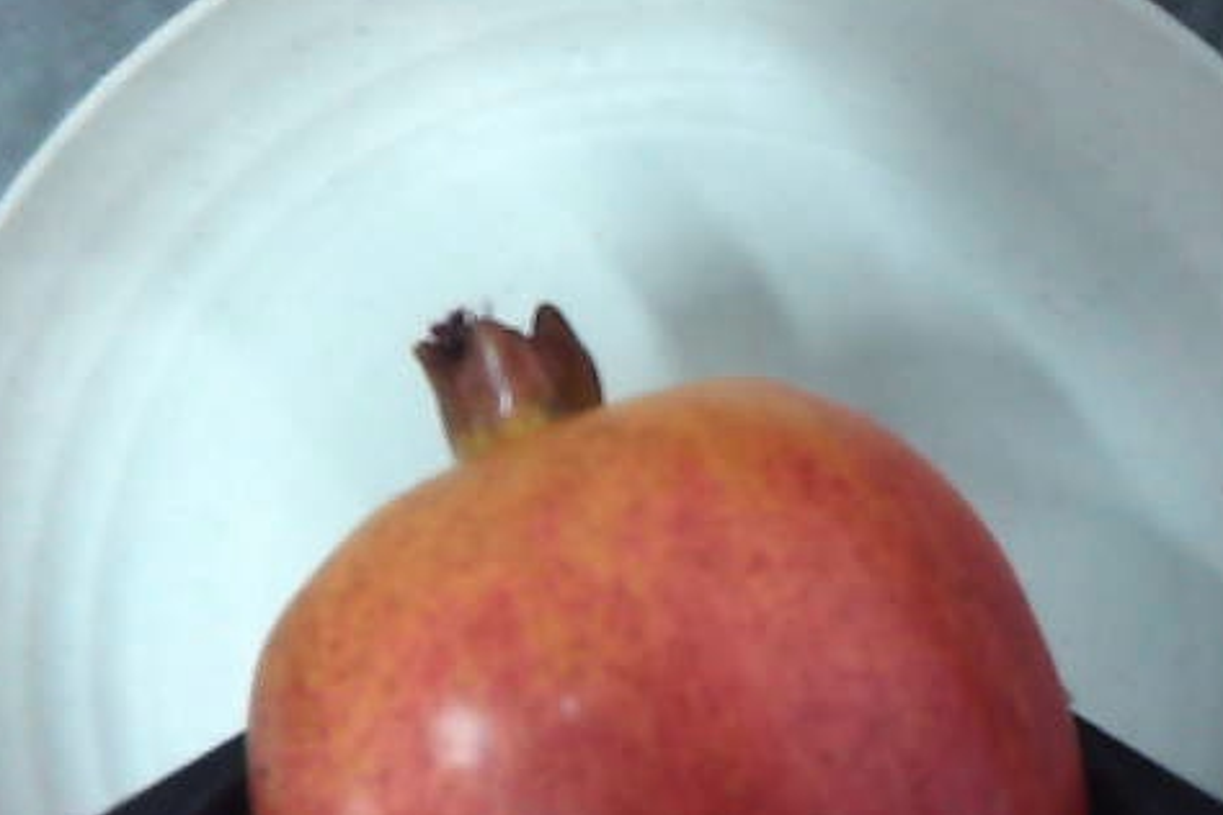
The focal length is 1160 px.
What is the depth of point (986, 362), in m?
0.159
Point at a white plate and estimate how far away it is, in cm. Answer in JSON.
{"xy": [824, 130], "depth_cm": 16.2}
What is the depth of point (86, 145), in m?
0.155
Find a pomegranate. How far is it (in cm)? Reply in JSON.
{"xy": [661, 744], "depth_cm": 8.0}
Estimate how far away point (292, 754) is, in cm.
9.0
